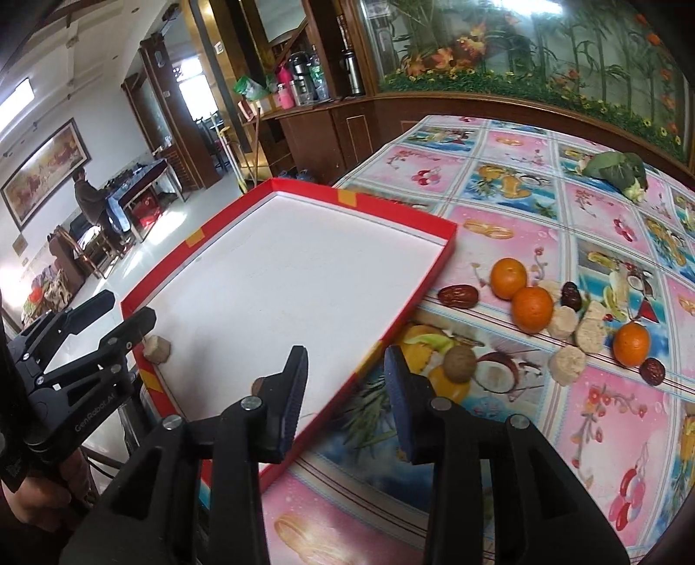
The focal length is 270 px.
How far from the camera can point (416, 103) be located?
41.55 inches

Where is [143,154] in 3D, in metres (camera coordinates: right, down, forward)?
(-3.509, -2.312, 3.267)

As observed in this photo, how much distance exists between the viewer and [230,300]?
0.771ft

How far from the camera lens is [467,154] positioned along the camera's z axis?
369mm

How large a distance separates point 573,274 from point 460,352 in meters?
0.150

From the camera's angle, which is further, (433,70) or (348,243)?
(433,70)

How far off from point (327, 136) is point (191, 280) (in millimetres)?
1362

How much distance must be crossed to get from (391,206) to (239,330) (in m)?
0.178

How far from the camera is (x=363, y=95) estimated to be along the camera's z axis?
1.207 m

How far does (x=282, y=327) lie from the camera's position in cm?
20.5

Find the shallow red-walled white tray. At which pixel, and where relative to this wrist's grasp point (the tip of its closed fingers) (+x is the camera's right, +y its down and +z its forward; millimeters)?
(435, 270), offset (67, -49, 64)

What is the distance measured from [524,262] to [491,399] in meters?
0.133

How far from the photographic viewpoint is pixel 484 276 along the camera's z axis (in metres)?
0.204

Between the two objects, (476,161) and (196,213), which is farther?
(196,213)

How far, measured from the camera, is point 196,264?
28.8 centimetres

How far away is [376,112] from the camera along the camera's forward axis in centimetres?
122.1

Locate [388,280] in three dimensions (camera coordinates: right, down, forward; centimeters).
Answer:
(3.6, -0.5, 21.7)

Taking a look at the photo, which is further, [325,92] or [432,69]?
[325,92]
